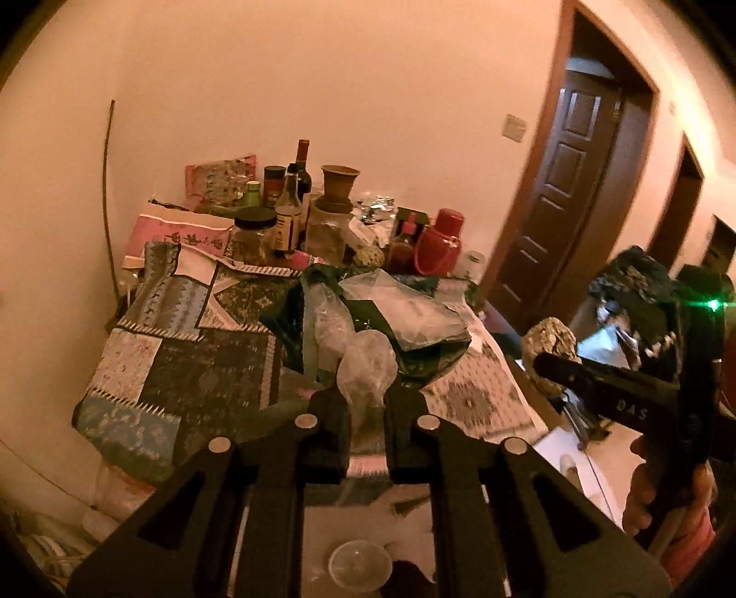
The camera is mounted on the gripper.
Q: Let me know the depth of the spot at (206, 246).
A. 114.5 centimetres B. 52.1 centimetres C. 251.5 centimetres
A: B
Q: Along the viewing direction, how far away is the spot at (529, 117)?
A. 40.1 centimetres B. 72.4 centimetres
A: B
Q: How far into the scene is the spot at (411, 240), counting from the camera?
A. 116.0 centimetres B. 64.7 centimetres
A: B
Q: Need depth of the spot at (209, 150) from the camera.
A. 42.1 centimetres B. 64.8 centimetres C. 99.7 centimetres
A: B
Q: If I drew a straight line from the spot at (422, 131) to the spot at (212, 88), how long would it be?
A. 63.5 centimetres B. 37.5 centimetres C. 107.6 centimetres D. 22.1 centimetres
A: A
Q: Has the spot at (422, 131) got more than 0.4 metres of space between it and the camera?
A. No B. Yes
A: B
